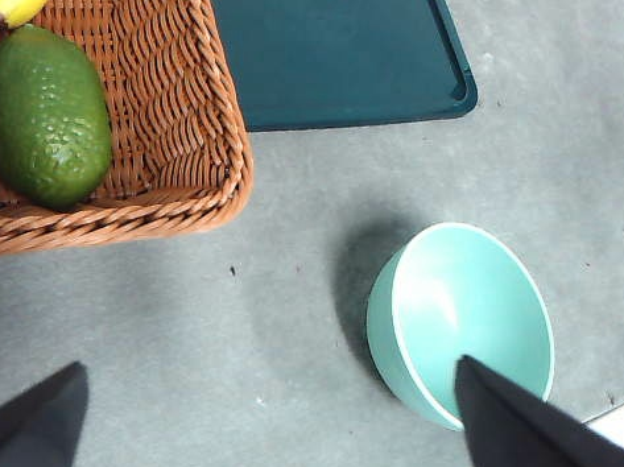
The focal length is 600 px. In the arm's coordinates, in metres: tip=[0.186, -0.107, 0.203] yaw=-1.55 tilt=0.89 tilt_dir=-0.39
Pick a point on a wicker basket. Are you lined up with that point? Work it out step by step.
Wicker basket: at (187, 112)
Where the gripper would land, going straight down: (95, 453)
Gap right in the picture ≈ 0.016 m
Gap up in the picture ≈ 0.161 m
Picture right, in the arm's axes = (cos(yaw), sin(yaw)) = (cos(-1.55), sin(-1.55)) = (0.021, -1.000)
Picture up, in the arm's axes = (-sin(yaw), cos(yaw)) = (1.000, 0.021)
Move = gap right × picture right + gap up × picture up = 0.016 × (0.021, -1.000) + 0.161 × (1.000, 0.021) = (0.161, -0.013) m
Goal = tip + move = (0.186, -0.107) + (0.161, -0.013) = (0.347, -0.120) m
Length of the move = √(0.161² + (-0.013)²) = 0.162 m
Lined up (within 0.02 m)? 0.162 ≥ 0.02, so no
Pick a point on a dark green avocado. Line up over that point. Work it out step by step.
Dark green avocado: at (44, 115)
Where the gripper would land, going straight down: (95, 453)
Gap right in the picture ≈ -0.050 m
Gap up in the picture ≈ 0.126 m
Picture right, in the arm's axes = (cos(yaw), sin(yaw)) = (cos(-1.55), sin(-1.55)) = (0.021, -1.000)
Picture up, in the arm's axes = (-sin(yaw), cos(yaw)) = (1.000, 0.021)
Move = gap right × picture right + gap up × picture up = -0.050 × (0.021, -1.000) + 0.126 × (1.000, 0.021) = (0.125, 0.053) m
Goal = tip + move = (0.186, -0.107) + (0.125, 0.053) = (0.311, -0.054) m
Length of the move = √(0.125² + 0.053²) = 0.136 m
Lined up before moving (within 0.02 m)? 0.136 ≥ 0.02, so no
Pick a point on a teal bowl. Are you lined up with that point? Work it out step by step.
Teal bowl: at (462, 325)
Where the gripper would land, going straight down: (95, 453)
Gap right in the picture ≈ 0.236 m
Gap up in the picture ≈ 0.090 m
Picture right, in the arm's axes = (cos(yaw), sin(yaw)) = (cos(-1.55), sin(-1.55)) = (0.021, -1.000)
Picture up, in the arm's axes = (-sin(yaw), cos(yaw)) = (1.000, 0.021)
Move = gap right × picture right + gap up × picture up = 0.236 × (0.021, -1.000) + 0.090 × (1.000, 0.021) = (0.095, -0.234) m
Goal = tip + move = (0.186, -0.107) + (0.095, -0.234) = (0.281, -0.341) m
Length of the move = √(0.095² + (-0.234)²) = 0.253 m
Lined up (within 0.02 m)? 0.253 ≥ 0.02, so no
